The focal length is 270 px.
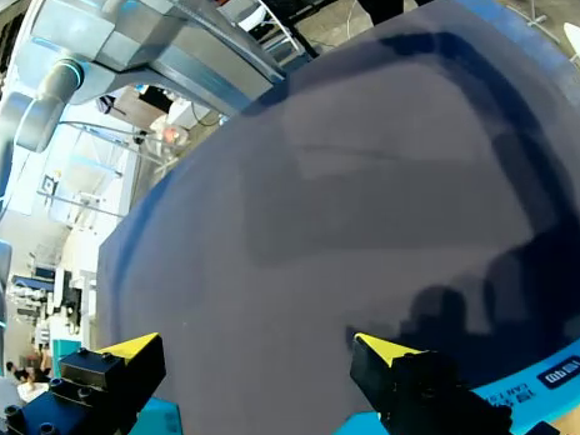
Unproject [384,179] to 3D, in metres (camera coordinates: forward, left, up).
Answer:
(0.357, -0.134, 0.055)

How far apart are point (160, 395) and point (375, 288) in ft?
1.880

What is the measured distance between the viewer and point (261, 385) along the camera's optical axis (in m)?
0.359

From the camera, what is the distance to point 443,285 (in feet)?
0.892

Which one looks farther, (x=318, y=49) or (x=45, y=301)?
(x=45, y=301)

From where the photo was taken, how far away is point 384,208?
1.131 ft

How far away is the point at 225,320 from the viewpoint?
0.441 m

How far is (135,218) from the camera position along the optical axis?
0.801 m

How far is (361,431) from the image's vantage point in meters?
0.204

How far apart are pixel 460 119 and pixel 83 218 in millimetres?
4910

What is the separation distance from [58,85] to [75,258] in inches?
190.86

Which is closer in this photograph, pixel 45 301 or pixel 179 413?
pixel 179 413

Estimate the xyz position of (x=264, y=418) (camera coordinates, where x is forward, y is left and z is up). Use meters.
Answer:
(0.335, 0.032, -0.321)

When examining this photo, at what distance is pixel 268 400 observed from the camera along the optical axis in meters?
0.343

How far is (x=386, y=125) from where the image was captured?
37.5 cm

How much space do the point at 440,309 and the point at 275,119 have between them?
1.483ft

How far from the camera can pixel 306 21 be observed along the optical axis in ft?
6.221

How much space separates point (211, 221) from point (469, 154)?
48.9 cm

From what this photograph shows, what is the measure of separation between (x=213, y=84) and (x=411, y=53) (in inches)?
26.20

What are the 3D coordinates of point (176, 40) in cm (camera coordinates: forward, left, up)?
(61.6, 31.8, 54.7)

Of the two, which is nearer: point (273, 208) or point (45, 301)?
point (273, 208)

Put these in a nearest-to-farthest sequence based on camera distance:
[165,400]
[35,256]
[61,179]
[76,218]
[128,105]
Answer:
1. [165,400]
2. [128,105]
3. [61,179]
4. [76,218]
5. [35,256]

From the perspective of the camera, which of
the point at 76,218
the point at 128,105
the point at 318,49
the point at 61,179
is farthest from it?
the point at 76,218
